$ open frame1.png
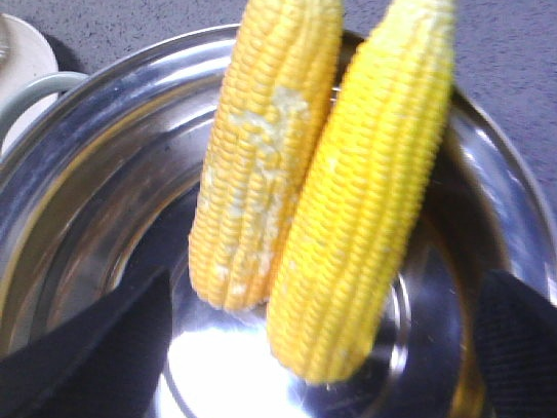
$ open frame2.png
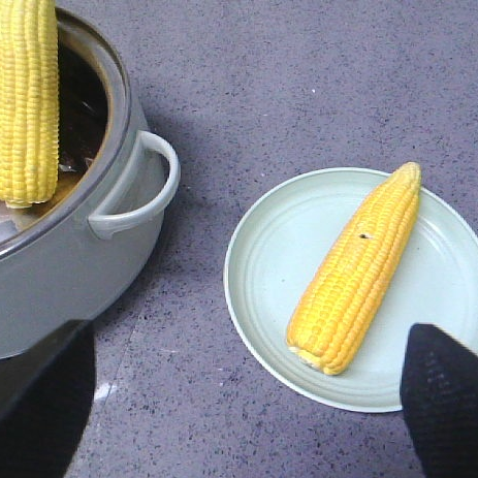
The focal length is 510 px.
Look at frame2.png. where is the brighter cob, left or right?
right
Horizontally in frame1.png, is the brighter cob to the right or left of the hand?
right
